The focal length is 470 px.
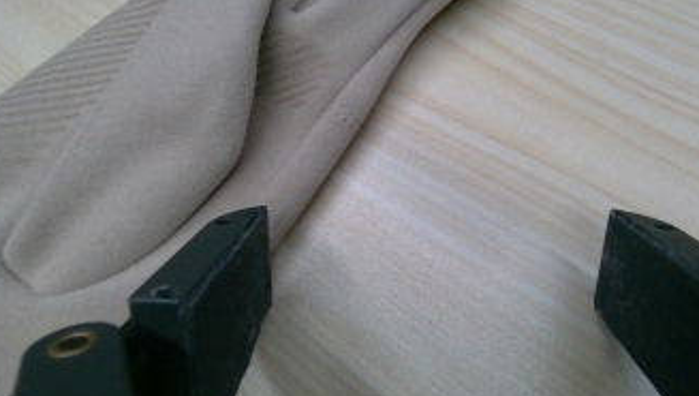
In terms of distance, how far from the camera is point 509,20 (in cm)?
14.9

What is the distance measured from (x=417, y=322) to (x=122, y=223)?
2.95 inches

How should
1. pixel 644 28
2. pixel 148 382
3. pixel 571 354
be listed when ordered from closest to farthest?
1. pixel 148 382
2. pixel 571 354
3. pixel 644 28

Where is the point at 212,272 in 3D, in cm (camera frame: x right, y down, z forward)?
(-1.9, 1.1, 6.8)

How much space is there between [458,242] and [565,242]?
0.026 meters

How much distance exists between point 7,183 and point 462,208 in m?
0.120

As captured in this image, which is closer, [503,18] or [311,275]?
[311,275]

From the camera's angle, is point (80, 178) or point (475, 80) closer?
point (80, 178)

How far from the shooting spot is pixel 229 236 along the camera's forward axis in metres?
0.078

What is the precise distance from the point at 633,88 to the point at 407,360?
0.342 ft

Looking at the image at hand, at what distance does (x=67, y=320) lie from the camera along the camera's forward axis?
3.93 inches

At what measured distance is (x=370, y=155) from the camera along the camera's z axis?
127 millimetres

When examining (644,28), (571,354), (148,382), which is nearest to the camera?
(148,382)

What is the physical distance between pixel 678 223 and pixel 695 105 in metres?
0.042

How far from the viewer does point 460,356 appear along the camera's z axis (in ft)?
0.326

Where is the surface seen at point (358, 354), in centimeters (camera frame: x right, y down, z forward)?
(0.2, 3.4, 10.1)

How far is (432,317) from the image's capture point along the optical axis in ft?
0.342

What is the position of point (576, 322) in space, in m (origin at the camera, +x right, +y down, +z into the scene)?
(0.051, 0.028, 0.101)

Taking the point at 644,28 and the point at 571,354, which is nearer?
the point at 571,354

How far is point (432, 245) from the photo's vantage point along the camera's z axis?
0.113m

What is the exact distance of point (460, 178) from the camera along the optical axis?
121mm

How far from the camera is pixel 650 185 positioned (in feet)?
0.380

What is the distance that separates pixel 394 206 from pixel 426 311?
0.092 ft
